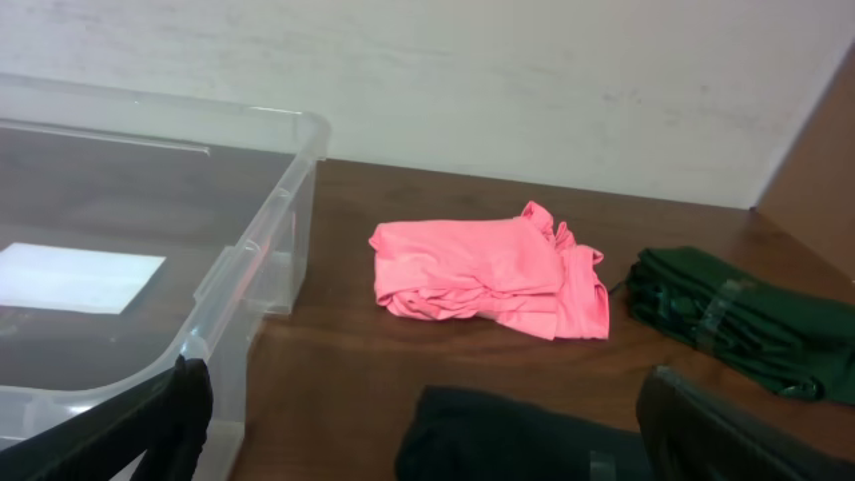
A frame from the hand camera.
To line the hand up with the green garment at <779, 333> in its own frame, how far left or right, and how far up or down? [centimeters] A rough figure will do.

27 centimeters to the right, 13 centimeters down

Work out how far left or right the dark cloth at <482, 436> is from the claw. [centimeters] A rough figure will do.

3 centimeters to the right

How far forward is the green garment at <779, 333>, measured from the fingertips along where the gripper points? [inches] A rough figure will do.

roughly 8 inches

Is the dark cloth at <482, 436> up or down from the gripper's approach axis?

down

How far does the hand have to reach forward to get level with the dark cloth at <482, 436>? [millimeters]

roughly 106 millimeters

